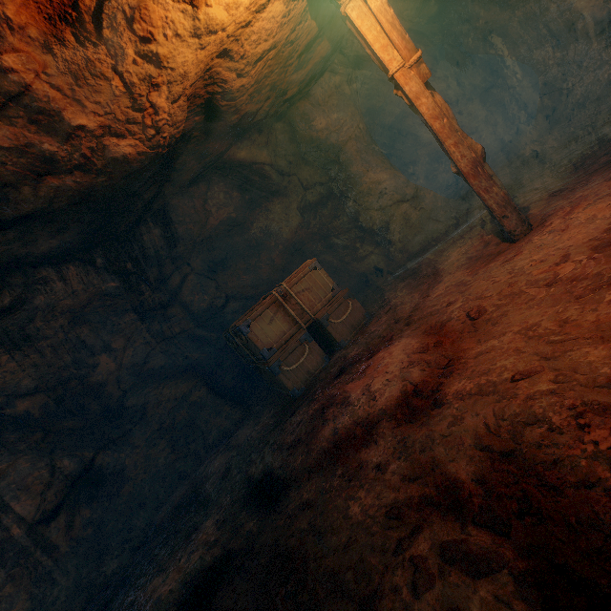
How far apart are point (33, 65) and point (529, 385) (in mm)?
5063

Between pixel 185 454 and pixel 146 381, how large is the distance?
241 cm

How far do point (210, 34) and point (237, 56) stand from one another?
3.21 feet

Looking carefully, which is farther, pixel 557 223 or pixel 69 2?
pixel 557 223

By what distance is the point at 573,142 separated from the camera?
6.66m

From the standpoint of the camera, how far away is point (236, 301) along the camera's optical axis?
9.34 metres

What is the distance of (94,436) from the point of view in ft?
21.1

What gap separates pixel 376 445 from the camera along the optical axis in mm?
2912

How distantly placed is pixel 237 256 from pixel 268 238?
3.70 feet

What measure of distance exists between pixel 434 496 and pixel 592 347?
1.42 m

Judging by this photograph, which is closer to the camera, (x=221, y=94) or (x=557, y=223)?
(x=557, y=223)

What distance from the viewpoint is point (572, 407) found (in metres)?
1.70

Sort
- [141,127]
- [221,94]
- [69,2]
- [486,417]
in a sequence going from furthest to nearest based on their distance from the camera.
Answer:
[221,94]
[141,127]
[69,2]
[486,417]

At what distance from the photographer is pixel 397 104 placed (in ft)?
43.4

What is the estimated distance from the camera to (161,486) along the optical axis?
5996 mm

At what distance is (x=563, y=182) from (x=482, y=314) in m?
3.50

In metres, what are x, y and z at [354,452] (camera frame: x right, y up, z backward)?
(0.50, -1.48, -3.09)

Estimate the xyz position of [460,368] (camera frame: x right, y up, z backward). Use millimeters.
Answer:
(1474, -594, -2902)

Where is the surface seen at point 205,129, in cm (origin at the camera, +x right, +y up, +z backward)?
(-203, 359, -623)

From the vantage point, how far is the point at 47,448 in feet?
18.6

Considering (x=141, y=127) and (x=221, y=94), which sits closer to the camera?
(x=141, y=127)

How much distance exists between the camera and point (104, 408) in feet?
24.3

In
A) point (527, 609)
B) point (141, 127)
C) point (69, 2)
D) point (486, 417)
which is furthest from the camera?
point (141, 127)
